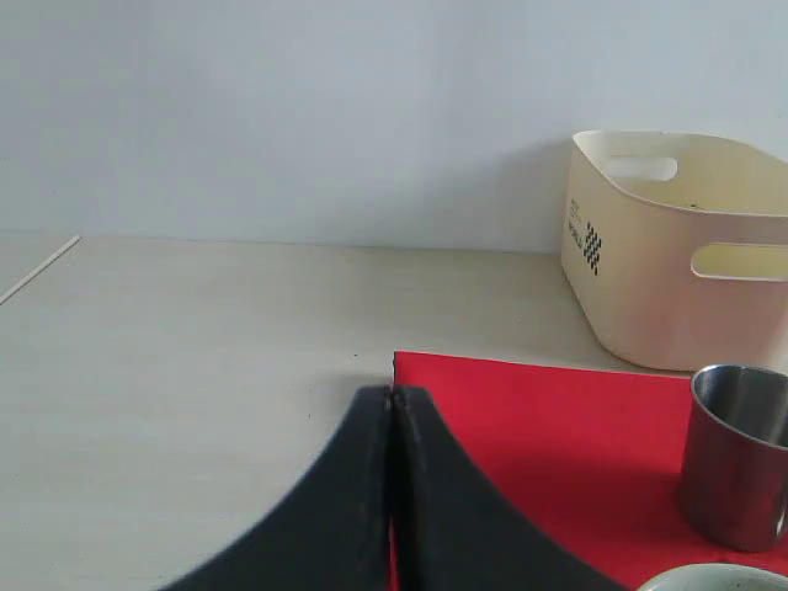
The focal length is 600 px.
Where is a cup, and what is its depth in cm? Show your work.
Position in the image: (738, 454)
Opposite edges: (733, 365), (733, 548)
Size in the image = 548 − 365 = 183 px
Physical size ≈ 10.0 cm
Depth = focal length × physical size / size in the image = 600 × 10.0 / 183 = 32.8 cm
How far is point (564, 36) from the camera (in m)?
0.601
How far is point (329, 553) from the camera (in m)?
0.064
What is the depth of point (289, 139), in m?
0.657
